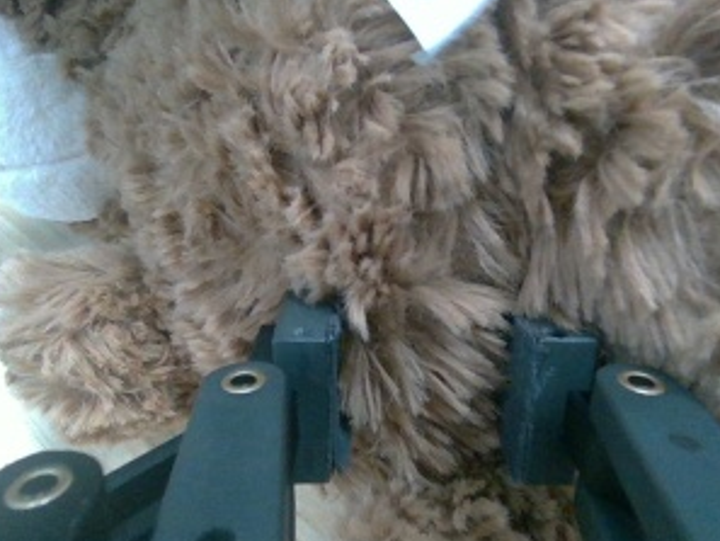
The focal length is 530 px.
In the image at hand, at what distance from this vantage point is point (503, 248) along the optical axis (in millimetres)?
81

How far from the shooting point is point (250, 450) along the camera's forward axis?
5.8 centimetres

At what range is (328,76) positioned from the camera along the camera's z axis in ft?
0.252

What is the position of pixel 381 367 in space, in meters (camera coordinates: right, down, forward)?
(0.004, 0.016, 0.085)

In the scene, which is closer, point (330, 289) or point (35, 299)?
point (330, 289)

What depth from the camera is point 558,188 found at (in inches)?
3.01

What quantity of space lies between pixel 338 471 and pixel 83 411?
8.4 cm

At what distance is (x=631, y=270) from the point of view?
0.072 meters

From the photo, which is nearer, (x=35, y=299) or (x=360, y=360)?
(x=360, y=360)

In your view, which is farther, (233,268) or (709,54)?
(233,268)

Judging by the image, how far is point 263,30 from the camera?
81mm

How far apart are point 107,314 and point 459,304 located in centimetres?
9.7

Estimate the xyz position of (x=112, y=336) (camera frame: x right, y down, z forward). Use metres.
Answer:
(-0.063, 0.017, 0.136)

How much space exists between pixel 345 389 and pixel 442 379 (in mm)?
16

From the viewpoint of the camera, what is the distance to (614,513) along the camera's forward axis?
0.067 metres

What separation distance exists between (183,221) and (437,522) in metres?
0.071

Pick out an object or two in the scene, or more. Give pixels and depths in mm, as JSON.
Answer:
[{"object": "brown teddy bear", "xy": [529, 183], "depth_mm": 77}]

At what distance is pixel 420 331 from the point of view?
0.276 feet
